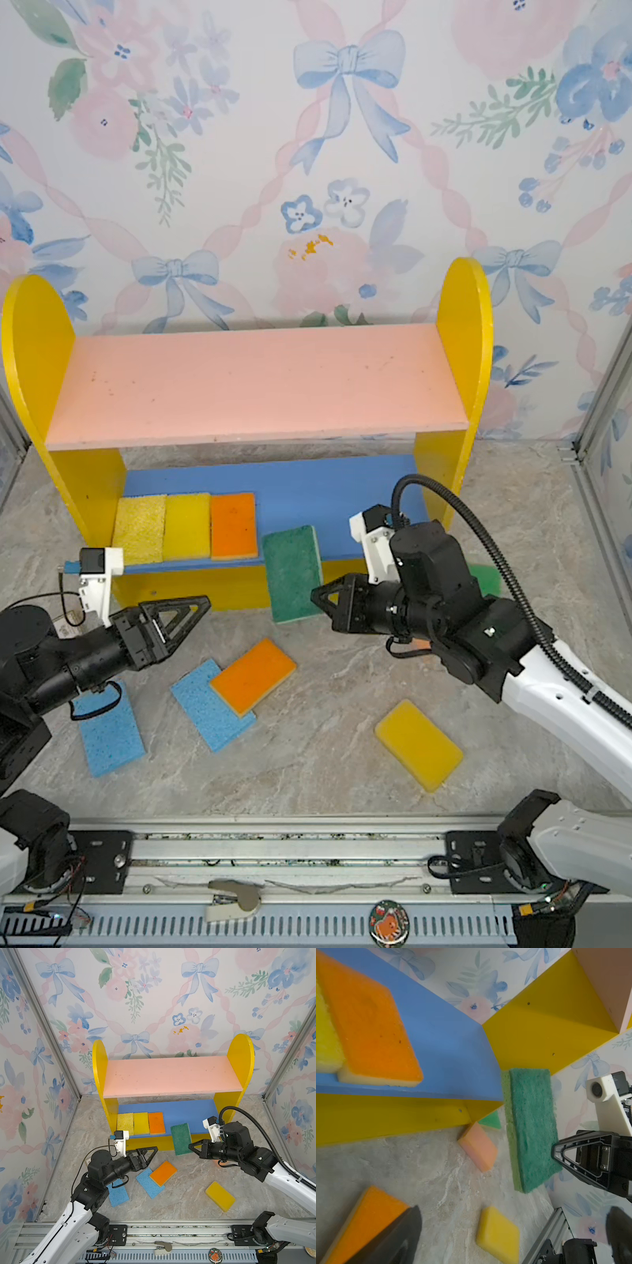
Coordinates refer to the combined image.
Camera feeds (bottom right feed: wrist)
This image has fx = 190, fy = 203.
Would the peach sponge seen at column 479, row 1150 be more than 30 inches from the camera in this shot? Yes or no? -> No.
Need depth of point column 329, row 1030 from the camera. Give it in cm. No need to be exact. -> 18 centimeters.
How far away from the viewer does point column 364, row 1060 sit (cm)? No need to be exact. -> 19 centimeters.
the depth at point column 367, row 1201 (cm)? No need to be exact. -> 27 centimeters.
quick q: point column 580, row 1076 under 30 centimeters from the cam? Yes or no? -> No.
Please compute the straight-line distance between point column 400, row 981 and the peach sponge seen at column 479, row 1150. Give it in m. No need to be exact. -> 0.33 meters.
